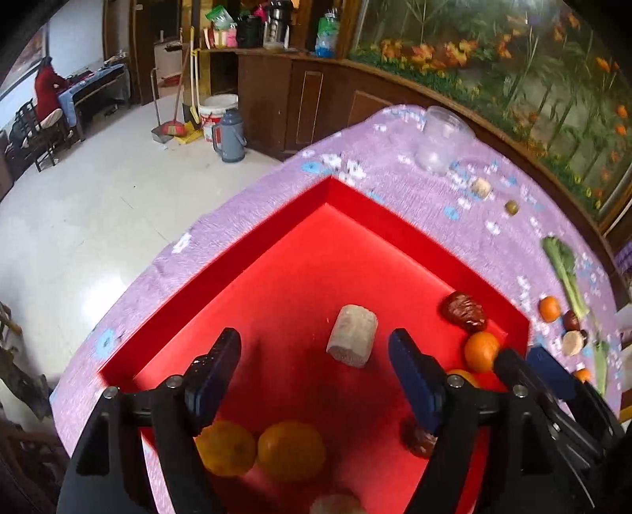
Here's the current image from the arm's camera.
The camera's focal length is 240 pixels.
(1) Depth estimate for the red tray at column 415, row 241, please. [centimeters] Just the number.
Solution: 19
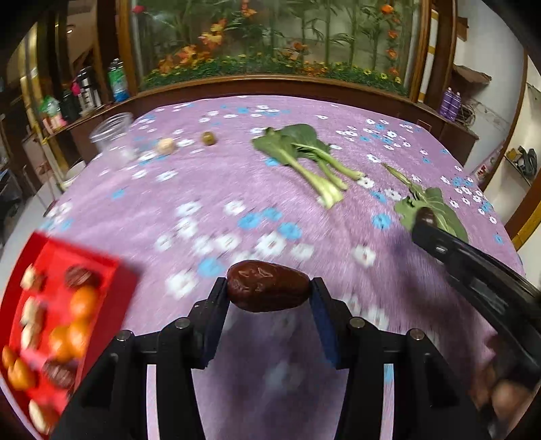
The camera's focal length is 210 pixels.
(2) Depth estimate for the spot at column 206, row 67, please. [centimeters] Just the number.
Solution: 90
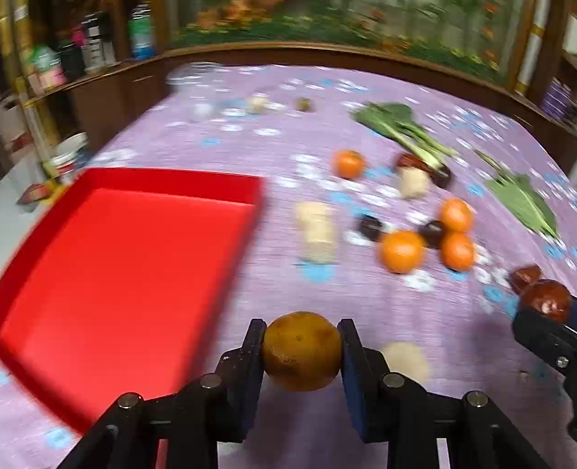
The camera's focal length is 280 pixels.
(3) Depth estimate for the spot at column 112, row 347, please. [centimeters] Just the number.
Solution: 16
